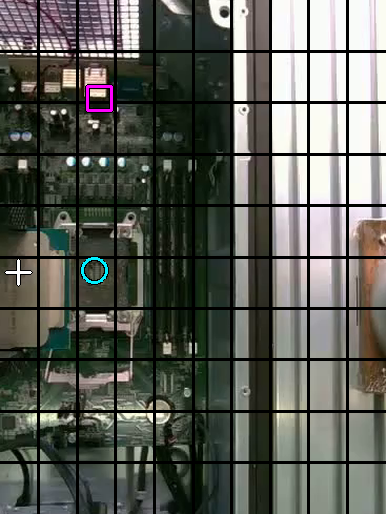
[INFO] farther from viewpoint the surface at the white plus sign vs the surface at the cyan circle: surface at the cyan circle
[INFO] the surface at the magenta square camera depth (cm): 32
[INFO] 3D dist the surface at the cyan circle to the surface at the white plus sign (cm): 19
